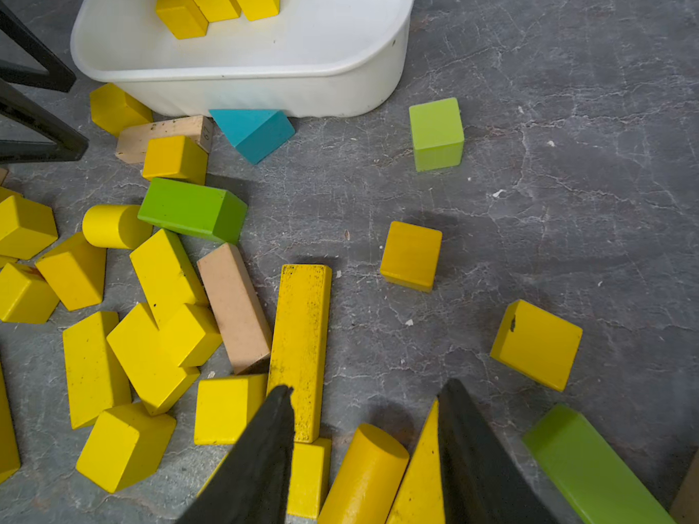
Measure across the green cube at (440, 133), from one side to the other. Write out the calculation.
True size: about 3.1 cm
Edge pixels: (412, 138), (462, 130)
Apparent size = sqrt((462 - 412)^2 + (138 - 130)^2) = 51 px
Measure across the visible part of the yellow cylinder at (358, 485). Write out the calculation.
True size: about 3.0 cm
Edge pixels: (336, 476), (393, 501)
Apparent size = sqrt((393 - 336)^2 + (501 - 476)^2) = 62 px
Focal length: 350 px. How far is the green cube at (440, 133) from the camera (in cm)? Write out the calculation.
Distance = focal length * true size / apparent size = 350 * 3.1 / 51 = 21.3 cm
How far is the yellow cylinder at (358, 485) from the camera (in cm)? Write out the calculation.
Distance = focal length * true size / apparent size = 350 * 3.0 / 62 = 16.9 cm
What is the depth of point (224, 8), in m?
0.30
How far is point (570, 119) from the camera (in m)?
0.23
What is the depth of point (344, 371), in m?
0.21
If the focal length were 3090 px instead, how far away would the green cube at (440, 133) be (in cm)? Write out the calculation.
Distance = focal length * true size / apparent size = 3090 * 3.1 / 51 = 187.8 cm
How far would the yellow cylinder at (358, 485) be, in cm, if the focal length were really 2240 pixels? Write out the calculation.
Distance = focal length * true size / apparent size = 2240 * 3.0 / 62 = 108.4 cm
